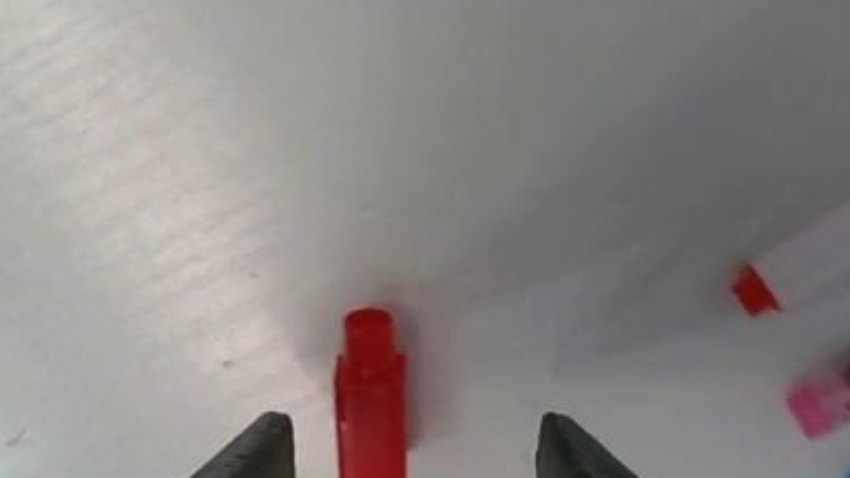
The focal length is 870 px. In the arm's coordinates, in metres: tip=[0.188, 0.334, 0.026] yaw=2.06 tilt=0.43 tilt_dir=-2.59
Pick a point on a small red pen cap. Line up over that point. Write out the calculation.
Small red pen cap: pixel (370, 370)
Where the gripper would land: (415, 406)
Gap right in the picture ≈ -0.008 m
Gap up in the picture ≈ 0.008 m
Picture right, in the arm's axes = (cos(yaw), sin(yaw)) = (cos(2.06), sin(2.06)) = (-0.470, 0.883)
Picture up, in the arm's axes = (-sin(yaw), cos(yaw)) = (-0.883, -0.470)
Move = gap right × picture right + gap up × picture up = -0.008 × (-0.470, 0.883) + 0.008 × (-0.883, -0.470) = (-0.003, -0.011) m
Goal = tip + move = (0.188, 0.334) + (-0.003, -0.011) = (0.185, 0.323) m
Distance to move = √((-0.003)² + (-0.011)²) = 0.011 m
Lined up before the move (within 0.02 m)? 0.011 < 0.02, so yes
